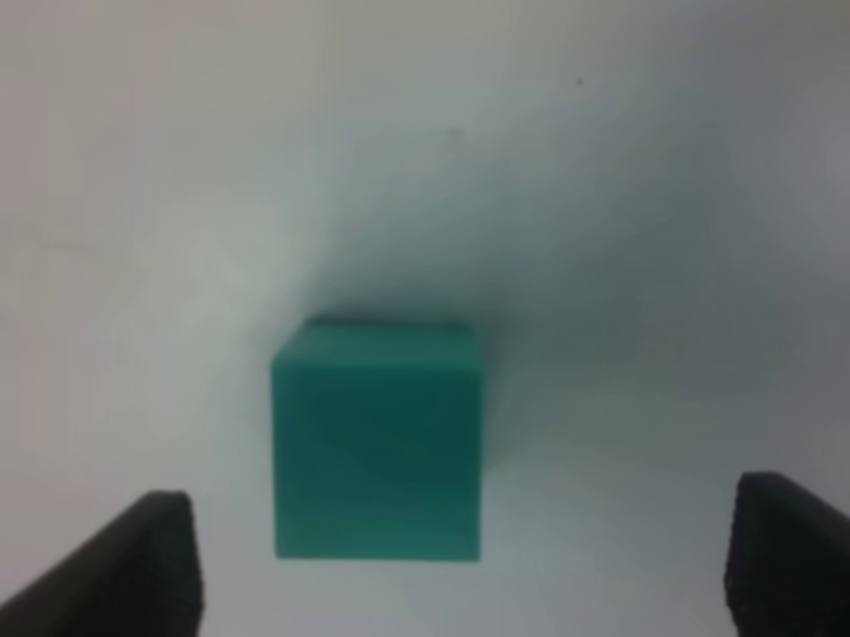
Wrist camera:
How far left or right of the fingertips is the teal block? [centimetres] 1.1 centimeters to the left
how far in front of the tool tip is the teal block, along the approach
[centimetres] Roughly 3.4 centimeters
